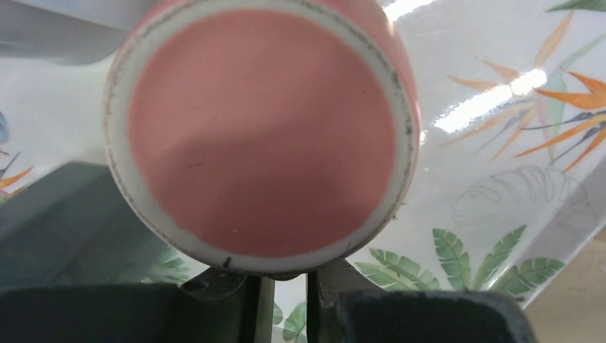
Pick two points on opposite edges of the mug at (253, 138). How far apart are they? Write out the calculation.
Actual span ≈ 8.0 cm
Edges: (105, 138), (418, 138)
Span in the image = 418 − 105 = 313 px
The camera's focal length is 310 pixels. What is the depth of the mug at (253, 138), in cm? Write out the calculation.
Distance from the camera = focal length × actual span / span in the image = 310 × 8.0 / 313 = 7.9 cm
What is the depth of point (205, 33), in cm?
7.0
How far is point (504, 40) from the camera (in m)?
0.140
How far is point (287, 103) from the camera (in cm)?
7.3
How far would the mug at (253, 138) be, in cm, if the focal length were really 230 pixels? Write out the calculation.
Distance from the camera = focal length × actual span / span in the image = 230 × 8.0 / 313 = 5.9 cm
